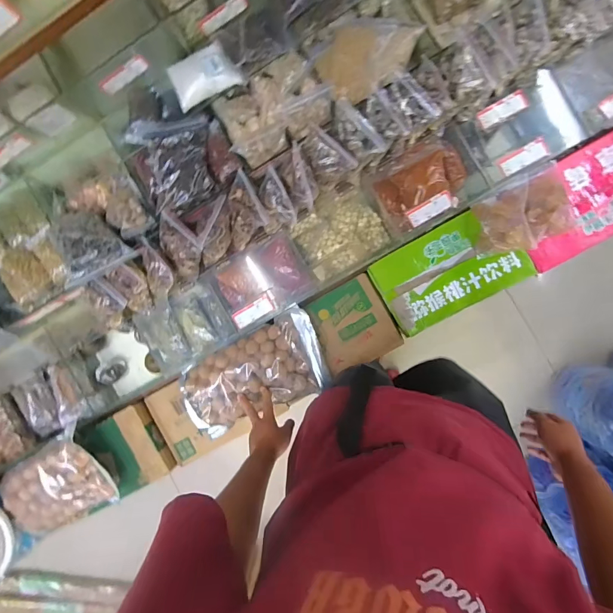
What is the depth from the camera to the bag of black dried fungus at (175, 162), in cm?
70.2
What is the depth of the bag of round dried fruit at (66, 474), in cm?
87.7
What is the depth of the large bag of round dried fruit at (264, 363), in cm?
82.3
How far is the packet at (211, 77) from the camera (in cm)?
65.9
